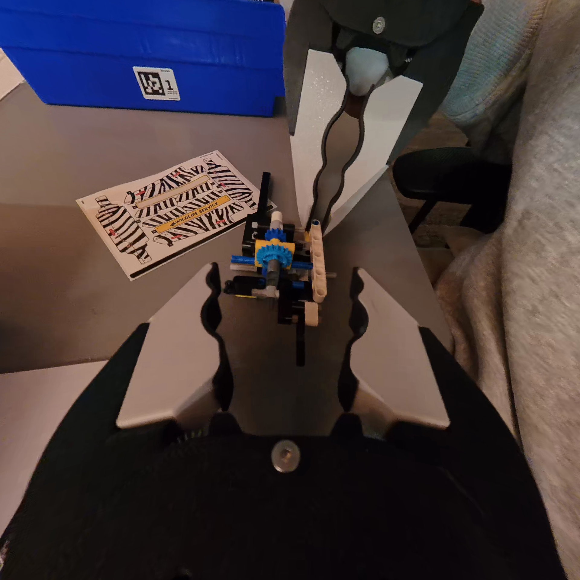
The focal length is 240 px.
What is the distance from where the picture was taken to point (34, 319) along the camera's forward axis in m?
0.164

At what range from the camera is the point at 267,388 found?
160 millimetres

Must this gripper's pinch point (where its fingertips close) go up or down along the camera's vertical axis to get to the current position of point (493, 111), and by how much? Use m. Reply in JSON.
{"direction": "up", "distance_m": 0.151}

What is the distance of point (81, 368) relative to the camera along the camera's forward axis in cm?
15.0

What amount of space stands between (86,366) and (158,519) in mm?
151

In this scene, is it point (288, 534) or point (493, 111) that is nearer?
point (288, 534)

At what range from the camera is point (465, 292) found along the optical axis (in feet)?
0.650

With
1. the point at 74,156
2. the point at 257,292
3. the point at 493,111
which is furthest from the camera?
the point at 74,156

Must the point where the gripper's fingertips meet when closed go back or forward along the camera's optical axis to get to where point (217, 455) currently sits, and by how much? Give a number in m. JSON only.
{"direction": "back", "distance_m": 0.103}

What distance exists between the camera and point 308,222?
18.3 cm

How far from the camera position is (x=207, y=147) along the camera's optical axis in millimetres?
278

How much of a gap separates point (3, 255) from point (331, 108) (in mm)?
258

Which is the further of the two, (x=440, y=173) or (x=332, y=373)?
(x=440, y=173)

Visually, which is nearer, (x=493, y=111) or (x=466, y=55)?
(x=466, y=55)

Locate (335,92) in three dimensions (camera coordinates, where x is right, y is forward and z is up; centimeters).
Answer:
(2.6, 13.9, 11.3)

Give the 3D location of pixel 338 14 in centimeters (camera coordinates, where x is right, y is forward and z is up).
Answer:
(2.4, 12.1, 13.7)

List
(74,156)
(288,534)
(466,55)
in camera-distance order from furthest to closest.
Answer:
1. (74,156)
2. (466,55)
3. (288,534)

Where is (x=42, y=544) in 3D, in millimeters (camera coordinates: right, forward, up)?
(-43, 42, -44)

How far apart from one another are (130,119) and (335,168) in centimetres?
24.8

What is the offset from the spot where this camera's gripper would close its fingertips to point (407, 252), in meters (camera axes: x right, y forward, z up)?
(0.112, 0.081, 0.021)

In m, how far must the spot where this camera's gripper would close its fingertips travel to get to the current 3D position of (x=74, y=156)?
0.264

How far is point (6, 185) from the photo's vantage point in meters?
0.217

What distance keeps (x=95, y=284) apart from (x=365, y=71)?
0.233 metres

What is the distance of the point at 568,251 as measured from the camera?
0.130 meters

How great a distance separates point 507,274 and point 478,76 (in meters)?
0.178

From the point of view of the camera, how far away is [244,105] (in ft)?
1.003

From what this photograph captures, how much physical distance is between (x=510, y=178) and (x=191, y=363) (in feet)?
1.260
